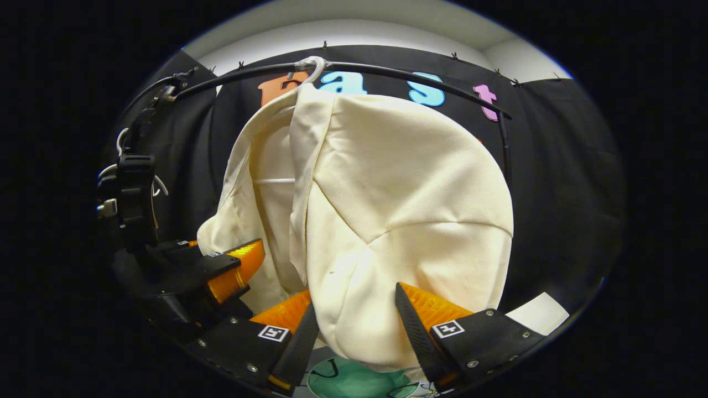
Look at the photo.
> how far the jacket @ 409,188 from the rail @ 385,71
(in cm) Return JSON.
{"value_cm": 21.7}
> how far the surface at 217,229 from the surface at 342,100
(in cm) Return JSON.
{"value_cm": 22.2}
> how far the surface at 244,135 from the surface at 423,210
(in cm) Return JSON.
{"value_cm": 22.6}
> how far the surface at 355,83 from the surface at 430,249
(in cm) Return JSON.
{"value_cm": 90.3}
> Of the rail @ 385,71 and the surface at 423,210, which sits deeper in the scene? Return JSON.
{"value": "rail @ 385,71"}
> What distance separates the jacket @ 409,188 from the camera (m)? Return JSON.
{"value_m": 0.144}
